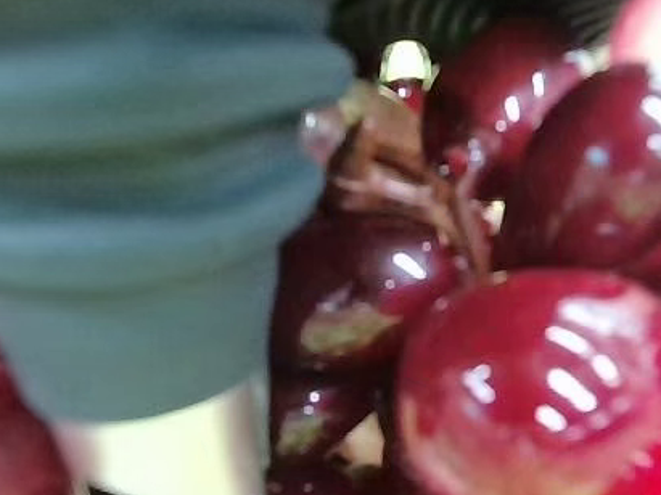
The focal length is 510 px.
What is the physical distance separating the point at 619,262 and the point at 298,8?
2.06 inches

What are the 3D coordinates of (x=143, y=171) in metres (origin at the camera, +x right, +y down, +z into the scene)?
(-0.016, -0.006, 0.047)

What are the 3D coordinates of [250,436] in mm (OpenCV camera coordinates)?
(-10, 23, 61)

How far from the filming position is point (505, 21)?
0.083 m

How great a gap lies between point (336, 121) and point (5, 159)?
0.054 m

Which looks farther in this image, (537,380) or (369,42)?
(369,42)

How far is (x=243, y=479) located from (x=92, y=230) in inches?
1.39

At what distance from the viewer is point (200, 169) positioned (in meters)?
0.048

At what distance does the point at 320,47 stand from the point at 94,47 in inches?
0.79

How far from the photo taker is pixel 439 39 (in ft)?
0.298

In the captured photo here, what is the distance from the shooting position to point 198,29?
0.147ft

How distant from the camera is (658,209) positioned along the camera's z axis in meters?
0.064

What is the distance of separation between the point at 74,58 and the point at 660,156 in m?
0.063

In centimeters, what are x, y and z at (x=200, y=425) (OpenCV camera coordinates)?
(-1.5, 2.0, 5.7)

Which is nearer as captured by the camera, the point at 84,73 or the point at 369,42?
the point at 84,73

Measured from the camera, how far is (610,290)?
0.058 m

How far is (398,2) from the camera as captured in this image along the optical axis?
8.1cm

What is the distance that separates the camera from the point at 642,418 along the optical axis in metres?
0.052

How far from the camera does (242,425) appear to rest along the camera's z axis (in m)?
0.060

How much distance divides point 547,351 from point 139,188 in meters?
0.045
